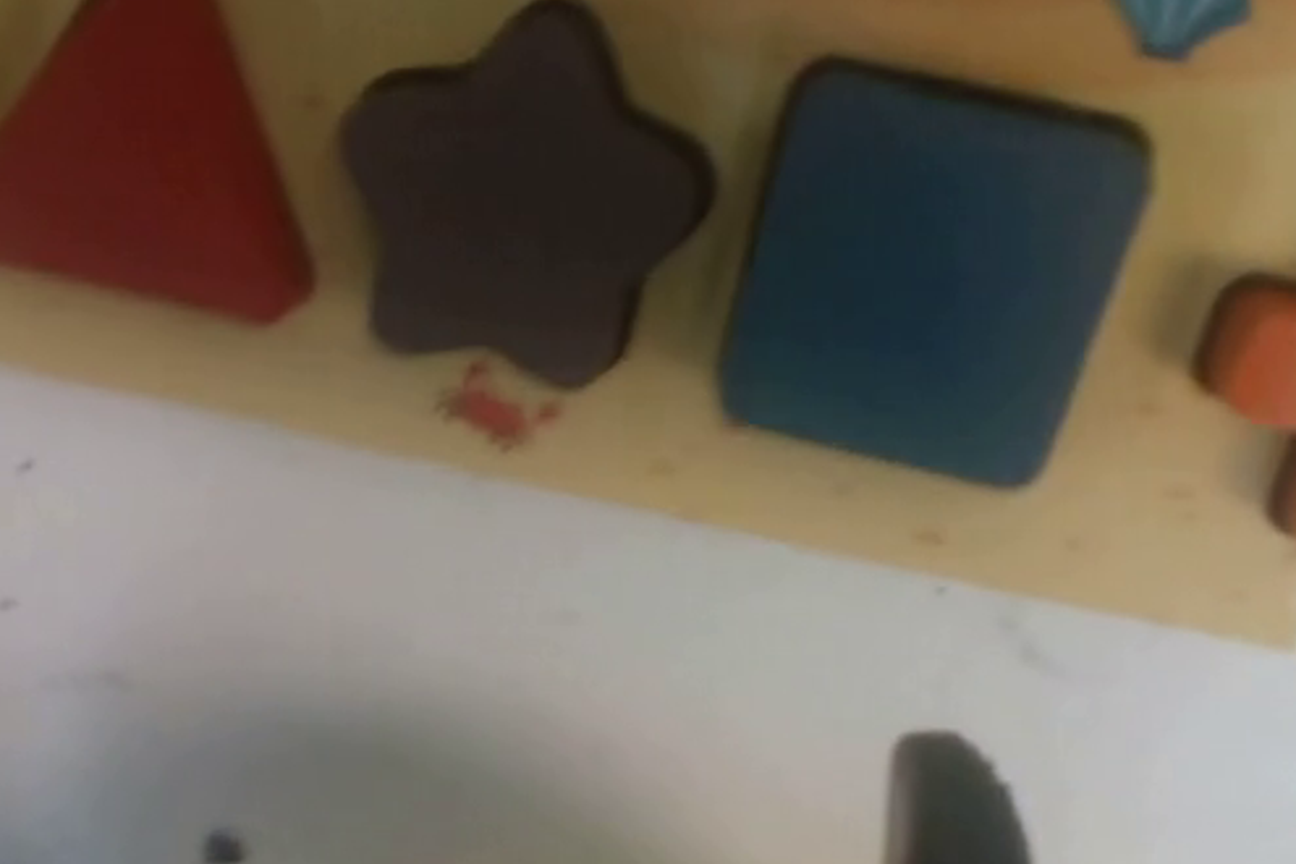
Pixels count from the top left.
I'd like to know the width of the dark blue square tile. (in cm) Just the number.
3.4
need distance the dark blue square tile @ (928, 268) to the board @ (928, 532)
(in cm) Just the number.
3.1
